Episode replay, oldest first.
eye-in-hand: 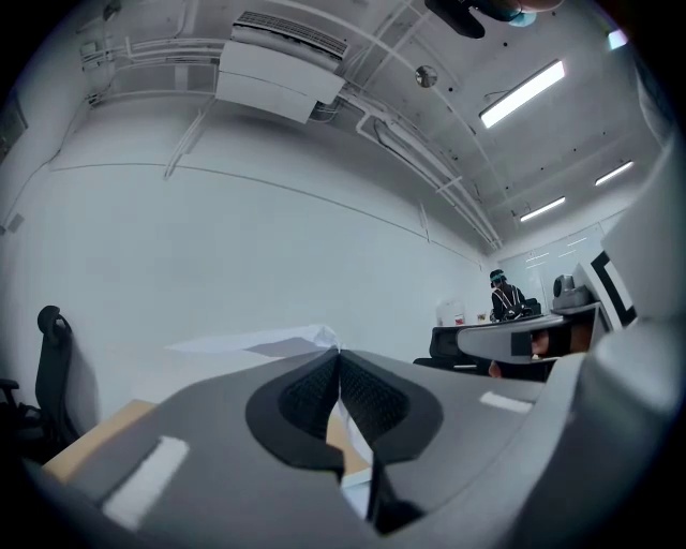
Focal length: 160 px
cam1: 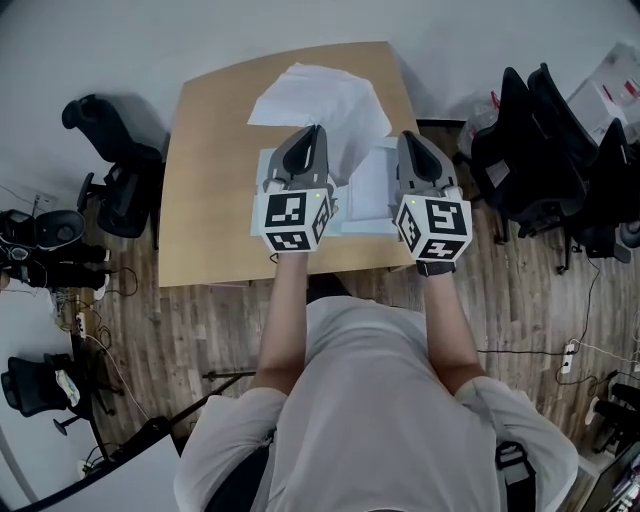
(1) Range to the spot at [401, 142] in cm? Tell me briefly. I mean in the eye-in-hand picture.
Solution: 129 cm or so.
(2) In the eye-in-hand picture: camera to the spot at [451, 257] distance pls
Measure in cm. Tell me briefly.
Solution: I'd estimate 216 cm.
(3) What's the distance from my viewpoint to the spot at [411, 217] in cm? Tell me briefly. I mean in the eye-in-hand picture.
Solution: 181 cm from the camera.
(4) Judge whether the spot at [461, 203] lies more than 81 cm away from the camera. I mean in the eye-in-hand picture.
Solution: Yes
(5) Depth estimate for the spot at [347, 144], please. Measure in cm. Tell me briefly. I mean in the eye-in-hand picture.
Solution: Around 162 cm.
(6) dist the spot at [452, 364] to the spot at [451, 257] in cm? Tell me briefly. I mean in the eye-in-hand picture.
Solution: I'd say 211 cm.
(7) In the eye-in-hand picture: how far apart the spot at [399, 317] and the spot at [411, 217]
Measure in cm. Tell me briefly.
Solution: My estimate is 124 cm.
